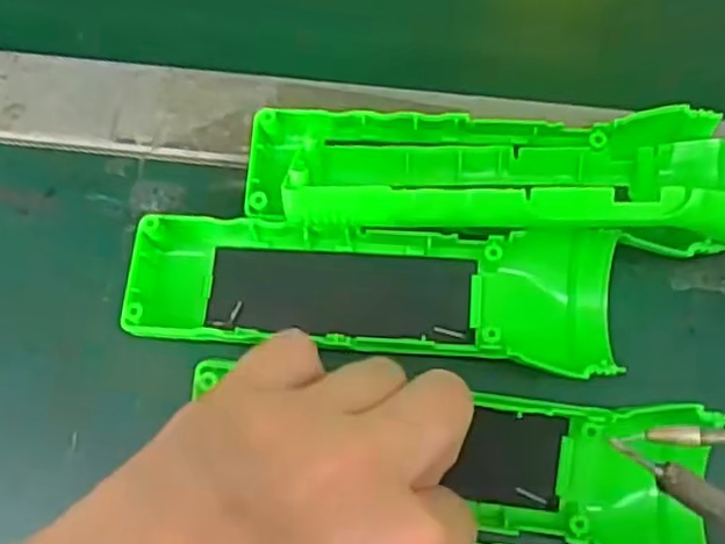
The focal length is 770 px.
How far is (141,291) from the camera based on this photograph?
0.262 meters

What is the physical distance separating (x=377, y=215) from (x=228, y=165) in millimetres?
78

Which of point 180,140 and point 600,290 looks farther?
point 180,140

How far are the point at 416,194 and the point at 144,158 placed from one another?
0.115 meters

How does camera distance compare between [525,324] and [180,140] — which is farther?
[180,140]

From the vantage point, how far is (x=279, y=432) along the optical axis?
0.587 ft

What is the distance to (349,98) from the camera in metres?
0.307

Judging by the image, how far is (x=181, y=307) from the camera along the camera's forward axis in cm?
26.5

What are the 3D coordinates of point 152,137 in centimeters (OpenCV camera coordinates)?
(-8.0, -5.1, 29.5)

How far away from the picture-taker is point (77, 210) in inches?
11.17

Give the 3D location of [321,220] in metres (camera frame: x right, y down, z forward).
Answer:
(-0.014, -0.017, 0.253)

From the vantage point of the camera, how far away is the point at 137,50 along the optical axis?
0.608 metres

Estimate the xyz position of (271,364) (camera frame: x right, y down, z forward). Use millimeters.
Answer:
(-24, 25, 207)

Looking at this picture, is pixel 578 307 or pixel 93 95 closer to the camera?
pixel 578 307

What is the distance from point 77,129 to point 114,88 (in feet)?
0.071

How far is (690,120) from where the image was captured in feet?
0.872

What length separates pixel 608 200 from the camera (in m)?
0.238

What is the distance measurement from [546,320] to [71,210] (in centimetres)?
17.6

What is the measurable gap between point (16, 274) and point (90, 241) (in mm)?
29

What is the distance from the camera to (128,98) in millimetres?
301

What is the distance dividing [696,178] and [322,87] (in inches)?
5.71
